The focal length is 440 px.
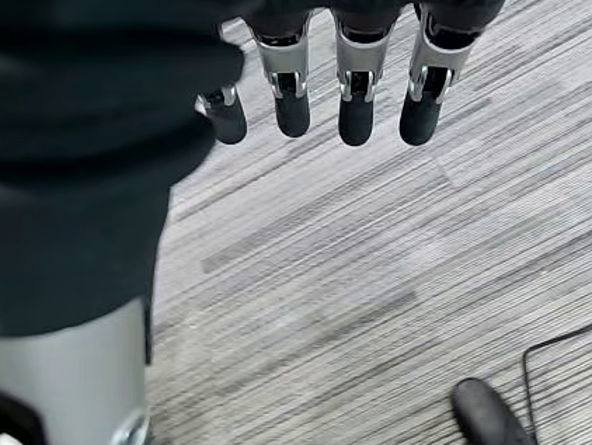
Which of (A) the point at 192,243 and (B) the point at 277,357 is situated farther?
(A) the point at 192,243

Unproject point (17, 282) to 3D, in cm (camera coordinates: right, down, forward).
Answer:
(-3.7, 0.8, 6.3)

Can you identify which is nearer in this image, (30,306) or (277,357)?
(30,306)

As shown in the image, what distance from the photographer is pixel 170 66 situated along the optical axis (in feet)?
0.202

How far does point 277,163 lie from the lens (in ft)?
2.670

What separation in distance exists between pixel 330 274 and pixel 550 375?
320 millimetres

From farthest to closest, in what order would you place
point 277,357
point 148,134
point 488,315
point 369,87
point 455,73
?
point 277,357 > point 488,315 > point 369,87 > point 455,73 > point 148,134

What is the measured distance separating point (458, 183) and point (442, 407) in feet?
1.057

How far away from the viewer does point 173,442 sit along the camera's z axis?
2.226 ft

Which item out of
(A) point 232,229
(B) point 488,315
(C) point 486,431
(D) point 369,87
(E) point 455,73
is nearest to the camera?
(E) point 455,73

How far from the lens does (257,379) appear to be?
0.669 metres

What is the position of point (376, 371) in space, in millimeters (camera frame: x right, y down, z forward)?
(111, 204, 613)

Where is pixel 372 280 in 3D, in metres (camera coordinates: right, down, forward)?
(0.114, 0.086, 0.665)

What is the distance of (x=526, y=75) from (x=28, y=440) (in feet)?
2.659

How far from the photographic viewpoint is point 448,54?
121 mm

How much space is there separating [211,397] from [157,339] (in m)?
0.140

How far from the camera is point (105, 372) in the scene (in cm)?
7.7

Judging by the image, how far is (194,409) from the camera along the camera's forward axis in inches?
27.00

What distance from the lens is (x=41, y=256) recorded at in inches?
2.46

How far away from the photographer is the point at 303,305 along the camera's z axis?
0.688m

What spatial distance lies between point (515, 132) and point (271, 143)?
0.418 metres

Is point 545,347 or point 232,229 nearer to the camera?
point 545,347
